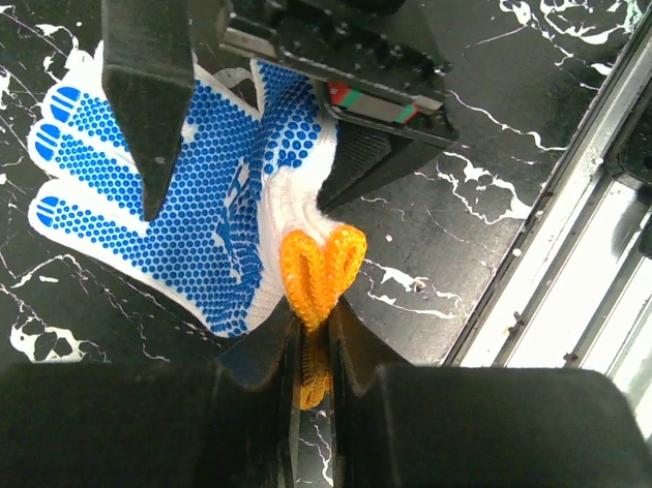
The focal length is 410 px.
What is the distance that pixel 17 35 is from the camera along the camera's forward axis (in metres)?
0.23

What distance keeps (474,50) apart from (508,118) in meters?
0.04

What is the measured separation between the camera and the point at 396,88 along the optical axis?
0.12 metres

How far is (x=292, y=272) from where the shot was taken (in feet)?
0.38

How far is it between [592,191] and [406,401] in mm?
215

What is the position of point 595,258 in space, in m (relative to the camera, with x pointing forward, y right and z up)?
(0.199, 0.132, -0.007)

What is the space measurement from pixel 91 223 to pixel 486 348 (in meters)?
0.21

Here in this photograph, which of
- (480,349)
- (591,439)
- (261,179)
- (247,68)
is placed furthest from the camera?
(247,68)

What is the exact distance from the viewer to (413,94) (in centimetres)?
12.8

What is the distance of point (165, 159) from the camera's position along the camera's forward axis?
12.9 centimetres

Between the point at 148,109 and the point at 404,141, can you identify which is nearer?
the point at 148,109

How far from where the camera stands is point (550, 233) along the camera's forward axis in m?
0.20

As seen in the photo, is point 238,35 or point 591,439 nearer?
point 591,439

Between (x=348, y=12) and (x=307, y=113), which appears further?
(x=307, y=113)

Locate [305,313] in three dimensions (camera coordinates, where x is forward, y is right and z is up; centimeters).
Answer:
(11.4, -0.6, -2.0)

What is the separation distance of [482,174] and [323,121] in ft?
0.32

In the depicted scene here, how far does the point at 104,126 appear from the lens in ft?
0.70

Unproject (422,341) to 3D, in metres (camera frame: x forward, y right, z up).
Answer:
(0.201, 0.048, -0.048)

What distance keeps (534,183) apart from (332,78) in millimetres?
138

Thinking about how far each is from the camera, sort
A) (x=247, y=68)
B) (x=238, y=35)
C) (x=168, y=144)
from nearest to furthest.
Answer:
1. (x=238, y=35)
2. (x=168, y=144)
3. (x=247, y=68)

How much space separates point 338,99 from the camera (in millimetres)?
122

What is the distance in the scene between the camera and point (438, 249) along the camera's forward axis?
0.20 m

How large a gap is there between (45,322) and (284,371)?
0.20m
